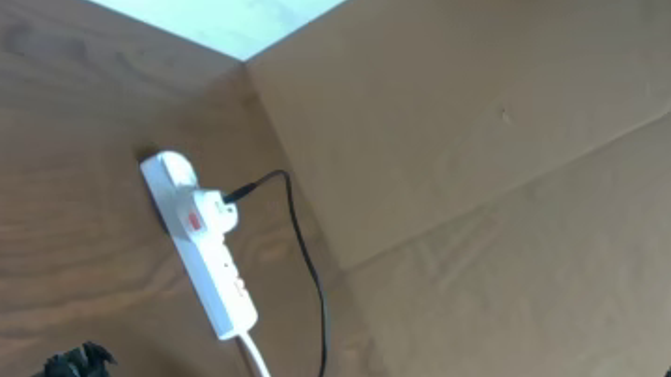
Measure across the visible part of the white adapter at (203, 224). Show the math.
Real size: about 20.4 cm
Endpoints: (169, 152), (252, 326)
Size in pixels = sqrt((252 - 169)^2 + (326 - 152)^2) = 193 px
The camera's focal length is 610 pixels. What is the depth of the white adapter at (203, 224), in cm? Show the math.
Distance from the camera = focal length * real size / size in pixels = 610 * 20.4 / 193 = 64.5 cm
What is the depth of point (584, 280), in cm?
94.5
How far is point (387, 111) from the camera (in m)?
1.016
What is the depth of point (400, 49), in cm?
100.4
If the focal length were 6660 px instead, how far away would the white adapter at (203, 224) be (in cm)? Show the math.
Distance from the camera = focal length * real size / size in pixels = 6660 * 20.4 / 193 = 704.0 cm
